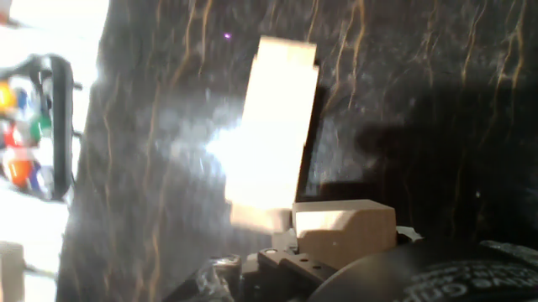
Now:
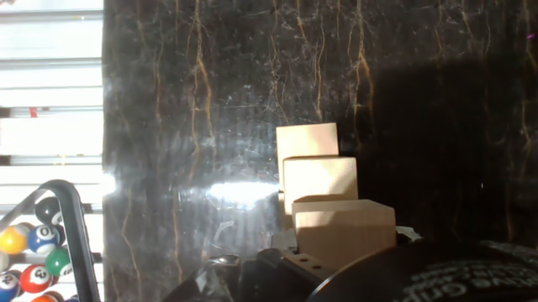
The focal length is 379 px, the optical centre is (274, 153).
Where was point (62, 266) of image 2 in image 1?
[45, 131]
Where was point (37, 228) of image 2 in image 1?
[29, 92]
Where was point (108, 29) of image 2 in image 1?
out of view
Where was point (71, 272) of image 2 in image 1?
[52, 140]
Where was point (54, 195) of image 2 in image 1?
[50, 66]
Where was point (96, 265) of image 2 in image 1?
[76, 140]
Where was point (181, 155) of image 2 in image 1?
[172, 55]
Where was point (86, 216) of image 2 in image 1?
[75, 93]
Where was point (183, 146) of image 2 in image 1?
[176, 47]
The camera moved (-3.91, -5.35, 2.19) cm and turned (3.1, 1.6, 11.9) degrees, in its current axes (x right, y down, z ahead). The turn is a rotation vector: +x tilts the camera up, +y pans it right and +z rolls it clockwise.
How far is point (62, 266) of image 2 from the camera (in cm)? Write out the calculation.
In image 1: (45, 131)
Lens distortion: small
With the camera's turn undone = (45, 131) rotated by (-3.1, -1.6, -11.9) degrees = (32, 201)
Disparity in y = 201 - 266 = -65 px
Pixels from centre = 201 - 153 = 48 px
Depth = (focal length · move down - pixels from centre · move ahead) / disparity = (379 · (-5.35) - 48 · 2.19) / (-65) = (-2027.65 - 105.12) / (-65) = -2132.77 / (-65) = 32.8 cm
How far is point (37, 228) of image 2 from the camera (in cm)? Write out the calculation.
In image 1: (29, 92)
Lens distortion: small
With the camera's turn undone = (29, 92) rotated by (-3.1, -1.6, -11.9) degrees = (9, 165)
Disparity in y = 165 - 228 = -63 px
Pixels from centre = 165 - 153 = 12 px
Depth = (focal length · move down - pixels from centre · move ahead) / disparity = (379 · (-5.35) - 12 · 2.19) / (-63) = (-2027.65 - 26.28) / (-63) = -2053.93 / (-63) = 32.6 cm
